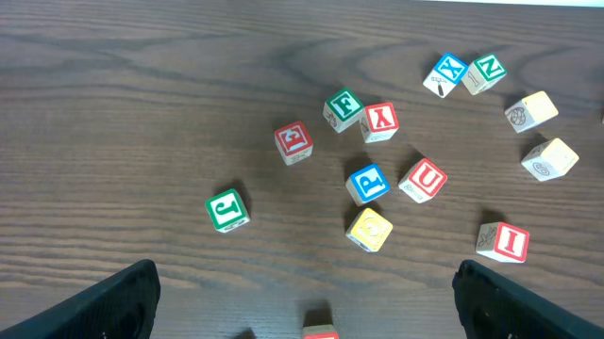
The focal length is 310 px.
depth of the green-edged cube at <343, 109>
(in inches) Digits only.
12.4
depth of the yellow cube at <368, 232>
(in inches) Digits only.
11.1
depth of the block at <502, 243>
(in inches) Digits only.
11.2
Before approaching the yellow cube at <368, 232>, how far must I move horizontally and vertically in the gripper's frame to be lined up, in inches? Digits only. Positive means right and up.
(2.3, -4.1)
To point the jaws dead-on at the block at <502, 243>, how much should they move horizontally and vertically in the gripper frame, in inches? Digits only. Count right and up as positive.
(7.3, -4.5)
